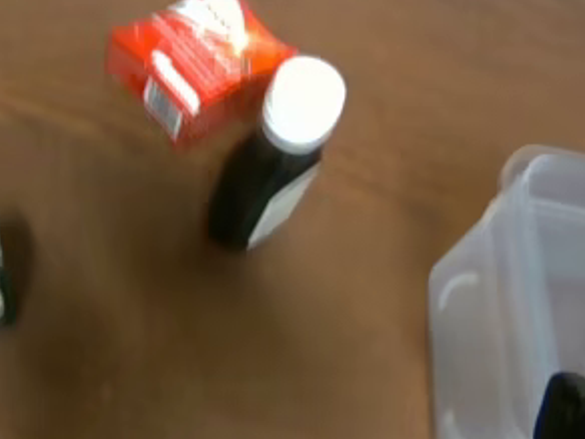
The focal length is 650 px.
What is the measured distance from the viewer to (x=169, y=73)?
33.9cm

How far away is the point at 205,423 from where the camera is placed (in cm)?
29.5

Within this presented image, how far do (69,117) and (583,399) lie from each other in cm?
31.5

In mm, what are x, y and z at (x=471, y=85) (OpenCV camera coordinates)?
(120, -92, 455)

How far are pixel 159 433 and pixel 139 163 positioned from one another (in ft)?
0.464

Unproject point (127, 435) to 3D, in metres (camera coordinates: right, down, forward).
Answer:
(-0.073, 0.094, 0.281)

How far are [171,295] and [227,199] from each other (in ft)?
0.181

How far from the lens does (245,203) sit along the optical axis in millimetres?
304

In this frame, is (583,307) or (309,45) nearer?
(583,307)

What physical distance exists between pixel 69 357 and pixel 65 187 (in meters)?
0.090

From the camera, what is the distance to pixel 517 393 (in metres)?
0.257

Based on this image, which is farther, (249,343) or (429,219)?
(429,219)

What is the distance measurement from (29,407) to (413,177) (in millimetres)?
248

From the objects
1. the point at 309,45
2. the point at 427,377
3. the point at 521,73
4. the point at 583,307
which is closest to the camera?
the point at 427,377

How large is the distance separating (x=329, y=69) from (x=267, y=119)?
1.27 inches

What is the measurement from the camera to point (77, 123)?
34.8cm

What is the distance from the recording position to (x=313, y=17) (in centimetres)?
44.4

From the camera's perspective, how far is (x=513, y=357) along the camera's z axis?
0.262 metres

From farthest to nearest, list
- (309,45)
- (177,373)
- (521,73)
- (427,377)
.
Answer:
(521,73)
(309,45)
(427,377)
(177,373)

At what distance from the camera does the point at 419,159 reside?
40.8cm

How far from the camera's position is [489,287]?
0.296 metres

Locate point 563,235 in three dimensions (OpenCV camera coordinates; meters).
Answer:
(0.135, 0.007, 0.347)

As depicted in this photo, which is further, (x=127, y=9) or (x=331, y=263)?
(x=127, y=9)
